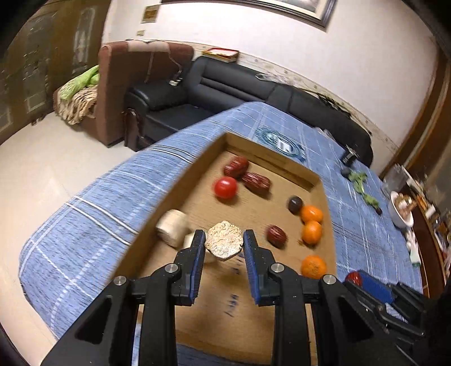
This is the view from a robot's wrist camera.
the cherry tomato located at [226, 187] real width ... 3.1 cm
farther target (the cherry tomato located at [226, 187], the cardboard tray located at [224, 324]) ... the cherry tomato
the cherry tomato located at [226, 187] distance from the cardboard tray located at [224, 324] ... 15.7 cm
